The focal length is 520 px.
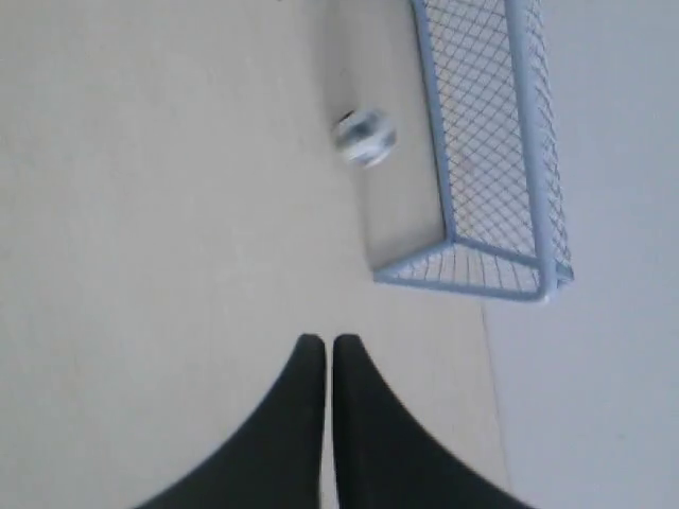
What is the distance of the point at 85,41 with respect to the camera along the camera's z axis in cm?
22.4

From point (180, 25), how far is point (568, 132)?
0.842ft

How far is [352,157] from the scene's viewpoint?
324mm

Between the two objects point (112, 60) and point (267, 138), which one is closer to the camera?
point (112, 60)

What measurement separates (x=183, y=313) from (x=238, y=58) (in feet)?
0.435

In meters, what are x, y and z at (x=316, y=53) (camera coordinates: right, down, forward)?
(-0.012, -0.104, 0.305)

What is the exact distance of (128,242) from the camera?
0.779 feet

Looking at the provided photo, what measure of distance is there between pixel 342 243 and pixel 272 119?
0.086 metres

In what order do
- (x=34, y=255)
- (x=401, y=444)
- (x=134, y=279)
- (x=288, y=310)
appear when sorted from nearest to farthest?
1. (x=401, y=444)
2. (x=34, y=255)
3. (x=134, y=279)
4. (x=288, y=310)

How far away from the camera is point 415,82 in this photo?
1.187 ft

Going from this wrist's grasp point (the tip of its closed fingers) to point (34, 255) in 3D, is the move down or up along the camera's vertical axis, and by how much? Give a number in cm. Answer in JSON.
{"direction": "up", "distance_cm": 2.3}

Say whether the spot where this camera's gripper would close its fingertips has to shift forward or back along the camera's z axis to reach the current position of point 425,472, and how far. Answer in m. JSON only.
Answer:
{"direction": "back", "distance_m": 0.053}

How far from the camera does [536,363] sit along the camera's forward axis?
1.456 feet

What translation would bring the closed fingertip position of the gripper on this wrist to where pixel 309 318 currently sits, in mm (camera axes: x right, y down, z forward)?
(-16, 18, 185)

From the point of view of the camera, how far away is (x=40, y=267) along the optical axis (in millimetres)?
215

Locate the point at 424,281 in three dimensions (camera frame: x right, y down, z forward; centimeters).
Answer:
(5.7, 3.2, 34.6)

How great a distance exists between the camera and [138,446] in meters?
0.243

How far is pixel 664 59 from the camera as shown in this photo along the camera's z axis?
30.2 cm

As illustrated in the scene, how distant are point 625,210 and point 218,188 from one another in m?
0.262

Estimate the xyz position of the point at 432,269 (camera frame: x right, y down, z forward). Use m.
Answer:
(0.068, 0.027, 0.375)

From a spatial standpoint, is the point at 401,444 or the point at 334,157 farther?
the point at 334,157

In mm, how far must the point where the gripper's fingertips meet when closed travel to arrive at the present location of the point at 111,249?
152

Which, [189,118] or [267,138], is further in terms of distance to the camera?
[267,138]

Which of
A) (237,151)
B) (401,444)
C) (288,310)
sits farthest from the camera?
(288,310)

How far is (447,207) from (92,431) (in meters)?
0.264

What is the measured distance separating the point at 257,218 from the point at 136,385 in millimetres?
100

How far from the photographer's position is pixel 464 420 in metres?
0.407
